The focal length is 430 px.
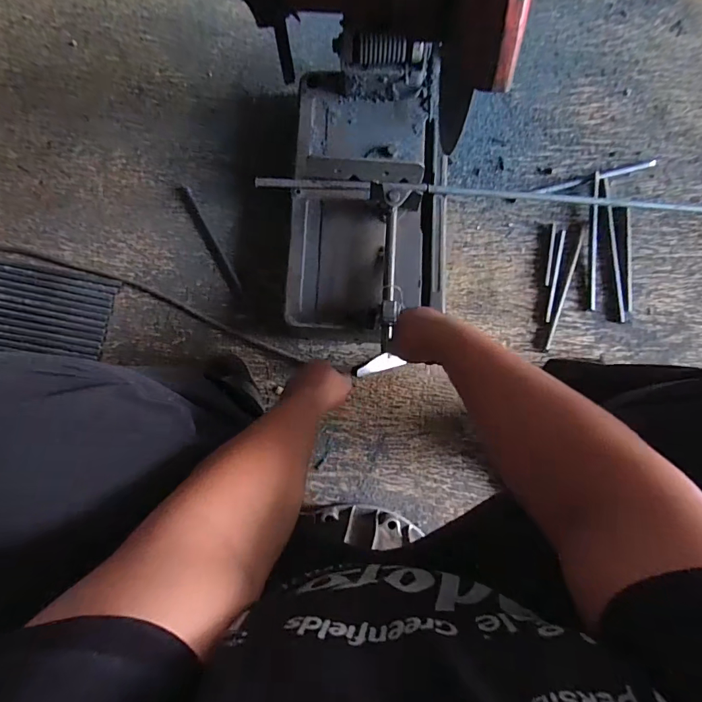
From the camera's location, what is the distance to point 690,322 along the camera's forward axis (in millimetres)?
721

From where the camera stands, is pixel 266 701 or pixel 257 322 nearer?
pixel 266 701

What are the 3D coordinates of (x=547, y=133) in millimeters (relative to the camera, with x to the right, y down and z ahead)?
(355, -392, 768)

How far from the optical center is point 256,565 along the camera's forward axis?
0.900 feet

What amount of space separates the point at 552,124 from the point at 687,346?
45.2 cm

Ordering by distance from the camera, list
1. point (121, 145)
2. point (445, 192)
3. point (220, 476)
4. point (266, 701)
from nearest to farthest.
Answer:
1. point (266, 701)
2. point (220, 476)
3. point (445, 192)
4. point (121, 145)

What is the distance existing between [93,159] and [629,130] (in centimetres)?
95.8

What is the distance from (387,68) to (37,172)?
62.7 centimetres

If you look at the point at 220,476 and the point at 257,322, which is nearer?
the point at 220,476

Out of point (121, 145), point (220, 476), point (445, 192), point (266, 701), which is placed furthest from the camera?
point (121, 145)

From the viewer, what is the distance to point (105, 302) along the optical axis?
28.81 inches

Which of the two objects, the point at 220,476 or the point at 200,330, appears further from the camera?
the point at 200,330

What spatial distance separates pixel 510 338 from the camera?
2.366 ft

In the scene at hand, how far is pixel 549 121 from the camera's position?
0.771 meters

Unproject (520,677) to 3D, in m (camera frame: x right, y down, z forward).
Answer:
(0.071, 0.138, 0.179)

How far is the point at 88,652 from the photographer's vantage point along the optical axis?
0.168 meters

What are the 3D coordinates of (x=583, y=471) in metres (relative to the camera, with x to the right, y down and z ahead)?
(0.143, 0.074, 0.262)

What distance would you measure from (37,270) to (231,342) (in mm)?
356

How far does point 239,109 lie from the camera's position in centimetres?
77.6

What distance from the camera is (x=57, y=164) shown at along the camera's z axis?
0.753 metres

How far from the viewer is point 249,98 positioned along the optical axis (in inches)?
30.73

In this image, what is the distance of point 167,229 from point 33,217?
0.228m
